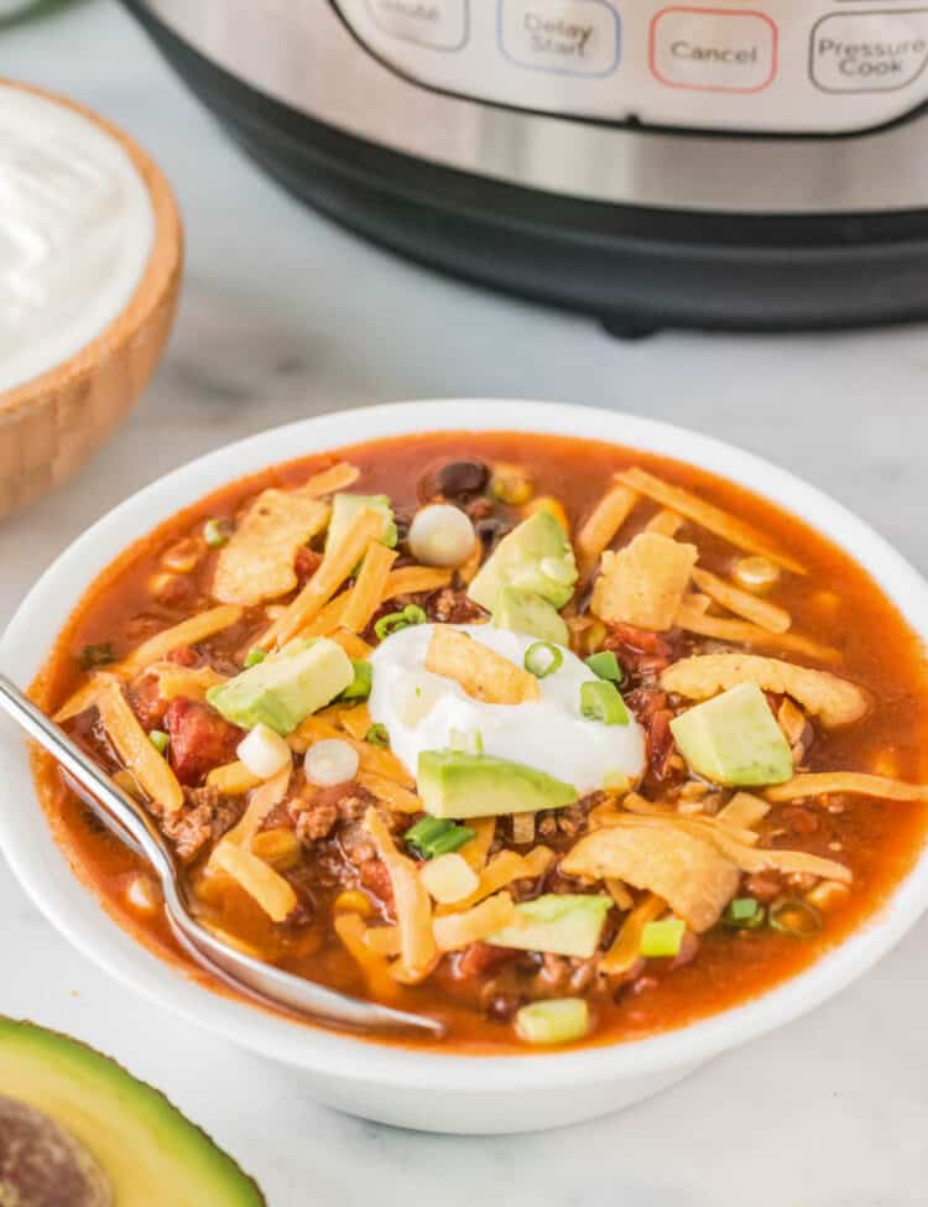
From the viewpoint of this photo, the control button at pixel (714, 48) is 20.9 inches away.
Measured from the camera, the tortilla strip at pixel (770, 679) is 18.3 inches away.
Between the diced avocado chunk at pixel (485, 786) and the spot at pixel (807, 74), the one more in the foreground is the diced avocado chunk at pixel (485, 786).
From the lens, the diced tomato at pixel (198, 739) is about 18.0 inches away.
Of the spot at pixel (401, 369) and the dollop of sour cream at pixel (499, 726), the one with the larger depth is the spot at pixel (401, 369).
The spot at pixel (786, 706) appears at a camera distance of 18.3 inches.
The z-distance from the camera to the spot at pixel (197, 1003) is 16.3 inches.
